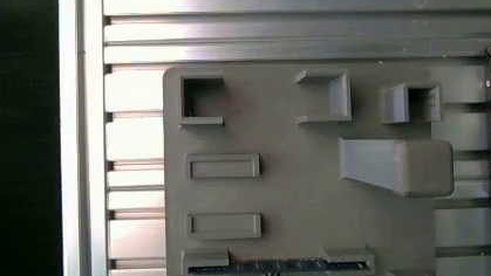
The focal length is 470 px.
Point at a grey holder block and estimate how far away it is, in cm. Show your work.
Pixel: (416, 168)
Opposite edges: (395, 192), (396, 140)
Size in the image = sqrt((396 - 395)^2 + (192 - 140)^2) = 52 px
True size: about 2.7 cm
Distance = focal length * true size / size in the image = 470 * 2.7 / 52 = 24.4 cm
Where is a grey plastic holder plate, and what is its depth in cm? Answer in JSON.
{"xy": [314, 214], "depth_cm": 37.4}
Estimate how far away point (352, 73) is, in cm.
38.0
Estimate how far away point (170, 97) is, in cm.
37.5
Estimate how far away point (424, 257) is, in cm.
37.6
